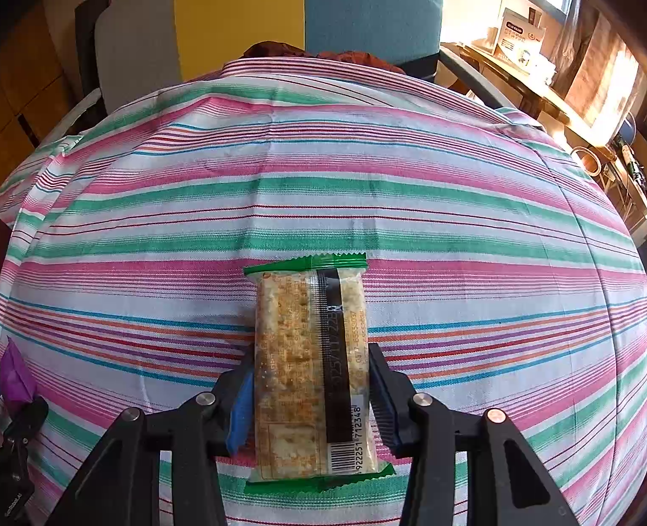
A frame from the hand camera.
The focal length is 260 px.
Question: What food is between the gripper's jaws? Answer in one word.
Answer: Crackers

Question: Depth to the cracker pack at pixel column 309, row 365, please. I need it in millimeters.
Answer: 96 mm

Question: distance camera pixel column 406, row 81
I need it in millimeters.
Answer: 254 mm

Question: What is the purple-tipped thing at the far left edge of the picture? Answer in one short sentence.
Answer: It is a black device part with a pointed purple piece on it.

Question: How distant is the cracker pack at pixel column 309, row 365 from pixel column 513, row 319? I need it in millimeters.
Answer: 131 mm

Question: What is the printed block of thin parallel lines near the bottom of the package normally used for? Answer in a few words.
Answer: Scanning at a checkout

